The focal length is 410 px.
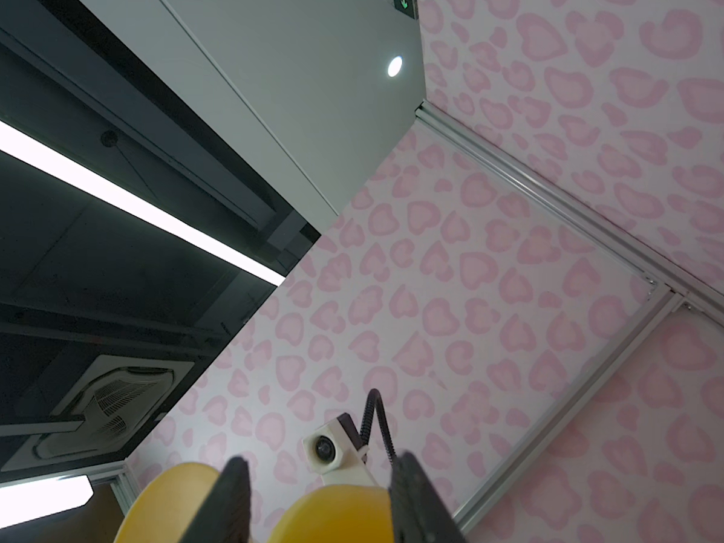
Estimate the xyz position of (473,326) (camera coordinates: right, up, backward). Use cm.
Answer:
(20.6, -9.6, -81.2)

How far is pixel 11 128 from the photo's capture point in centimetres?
122.3

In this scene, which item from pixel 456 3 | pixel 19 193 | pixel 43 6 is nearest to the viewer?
pixel 456 3

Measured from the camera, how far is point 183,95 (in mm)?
1659

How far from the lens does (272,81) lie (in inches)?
76.02

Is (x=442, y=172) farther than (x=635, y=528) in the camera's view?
Yes

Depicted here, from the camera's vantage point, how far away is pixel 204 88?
1704 mm

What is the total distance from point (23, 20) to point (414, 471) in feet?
7.125

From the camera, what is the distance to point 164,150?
90.02 inches

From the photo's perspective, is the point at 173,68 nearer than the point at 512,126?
No

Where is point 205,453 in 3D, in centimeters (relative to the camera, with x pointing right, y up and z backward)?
(-34.7, -37.4, -88.2)

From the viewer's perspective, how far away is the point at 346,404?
0.838 meters

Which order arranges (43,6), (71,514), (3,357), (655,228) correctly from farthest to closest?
(3,357) → (43,6) → (71,514) → (655,228)

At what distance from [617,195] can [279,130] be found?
183.9cm

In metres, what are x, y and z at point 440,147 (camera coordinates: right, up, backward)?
(0.166, 0.255, -0.898)

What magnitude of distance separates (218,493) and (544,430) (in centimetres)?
74.7

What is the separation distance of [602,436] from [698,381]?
16.5cm

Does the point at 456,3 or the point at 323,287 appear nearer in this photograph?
the point at 456,3

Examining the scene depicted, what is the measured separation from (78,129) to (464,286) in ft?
7.287

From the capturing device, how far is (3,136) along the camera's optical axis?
4.008ft

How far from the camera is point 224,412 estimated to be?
897 millimetres

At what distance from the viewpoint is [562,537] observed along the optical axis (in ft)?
2.335

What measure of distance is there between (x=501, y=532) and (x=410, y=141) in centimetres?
71.4
